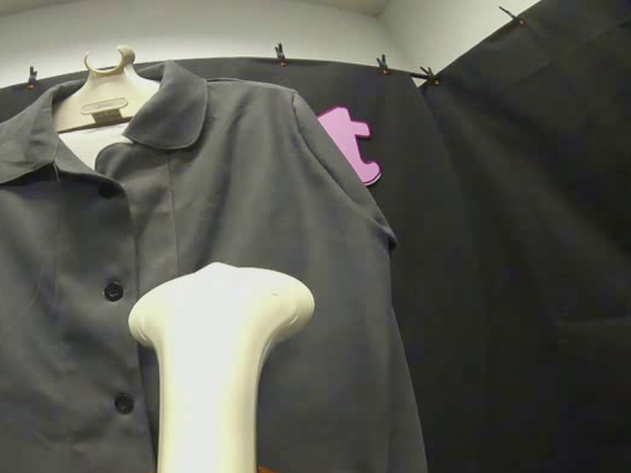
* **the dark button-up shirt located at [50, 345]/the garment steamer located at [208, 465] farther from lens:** The dark button-up shirt
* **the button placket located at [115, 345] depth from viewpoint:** 24.9 cm
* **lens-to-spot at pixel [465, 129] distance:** 128.2 cm
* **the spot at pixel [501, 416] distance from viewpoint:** 98.4 cm
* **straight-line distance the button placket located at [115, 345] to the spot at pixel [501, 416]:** 115.2 cm
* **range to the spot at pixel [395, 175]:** 119.1 cm
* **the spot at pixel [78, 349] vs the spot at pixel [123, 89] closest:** The spot at pixel [78, 349]
